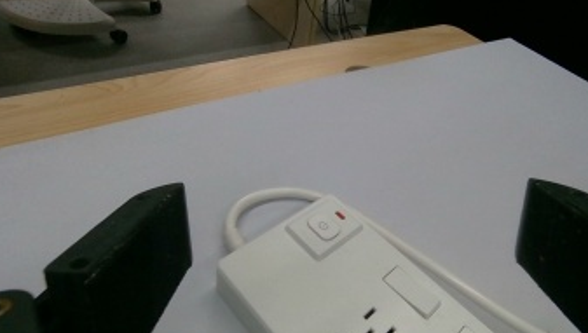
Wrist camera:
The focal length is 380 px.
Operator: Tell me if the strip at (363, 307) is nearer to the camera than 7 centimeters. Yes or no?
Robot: No.
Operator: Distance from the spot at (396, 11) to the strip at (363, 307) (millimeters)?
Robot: 1320 millimeters.
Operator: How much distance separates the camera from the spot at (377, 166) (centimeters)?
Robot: 29.8 centimeters.
